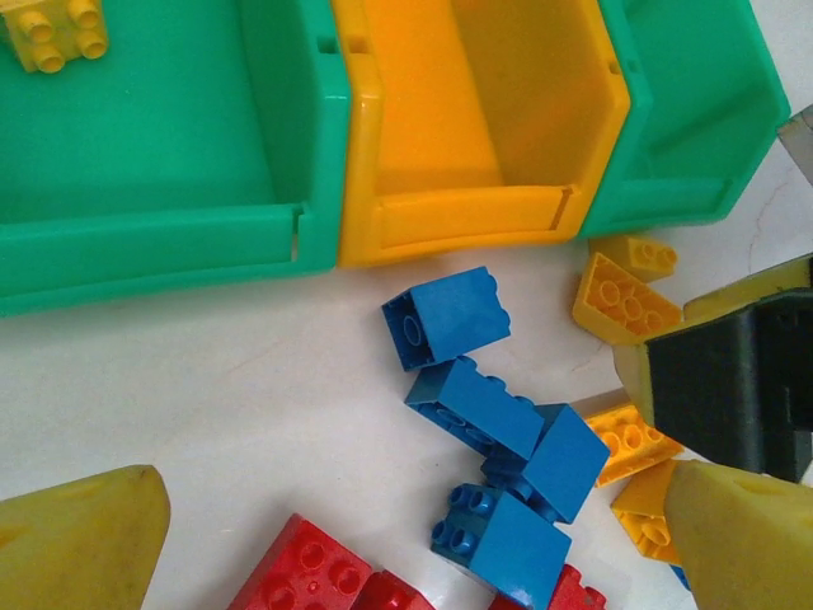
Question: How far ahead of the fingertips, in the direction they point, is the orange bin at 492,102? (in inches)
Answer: Around 8.4 in forward.

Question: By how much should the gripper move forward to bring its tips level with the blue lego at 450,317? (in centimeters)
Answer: I'd say 10.9 cm.

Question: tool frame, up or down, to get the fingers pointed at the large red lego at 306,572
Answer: Go down.

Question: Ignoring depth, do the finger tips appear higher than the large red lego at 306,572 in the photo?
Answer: Yes.

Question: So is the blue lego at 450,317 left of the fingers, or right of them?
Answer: Easy: right.

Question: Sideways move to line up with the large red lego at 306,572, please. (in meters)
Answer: From here, 0.036 m to the left.

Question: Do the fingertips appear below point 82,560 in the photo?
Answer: No.

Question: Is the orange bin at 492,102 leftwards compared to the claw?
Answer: No

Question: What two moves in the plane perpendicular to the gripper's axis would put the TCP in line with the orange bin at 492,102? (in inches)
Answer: Move 1.6 in to the right and 2.1 in up.

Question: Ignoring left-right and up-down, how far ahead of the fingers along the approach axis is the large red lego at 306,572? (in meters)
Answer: 0.043 m or so.

